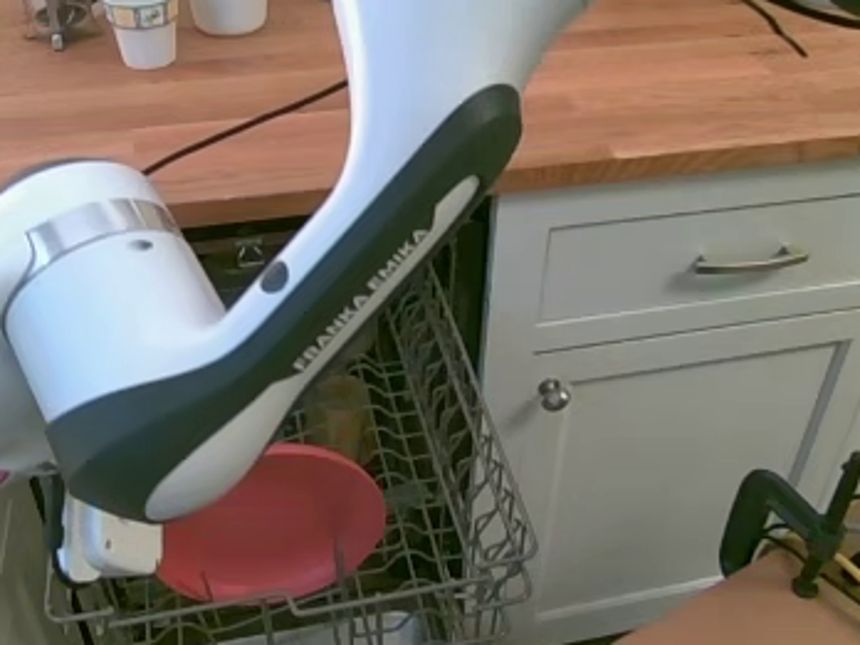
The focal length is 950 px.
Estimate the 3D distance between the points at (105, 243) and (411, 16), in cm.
17.5
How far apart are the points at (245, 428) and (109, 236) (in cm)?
11.1
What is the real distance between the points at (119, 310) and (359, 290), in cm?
11.1
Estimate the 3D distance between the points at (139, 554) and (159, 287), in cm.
24.1
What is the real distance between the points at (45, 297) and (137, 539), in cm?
22.7
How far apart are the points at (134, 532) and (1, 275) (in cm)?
23.2
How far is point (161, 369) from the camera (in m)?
0.409
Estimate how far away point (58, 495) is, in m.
0.549
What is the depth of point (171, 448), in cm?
40.1
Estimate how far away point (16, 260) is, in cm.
43.1
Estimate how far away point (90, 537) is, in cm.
55.6
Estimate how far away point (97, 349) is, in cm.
41.6
